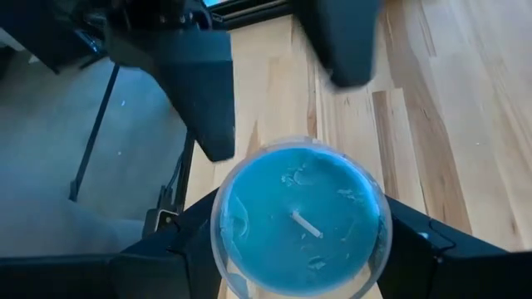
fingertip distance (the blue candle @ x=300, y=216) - 3 cm.
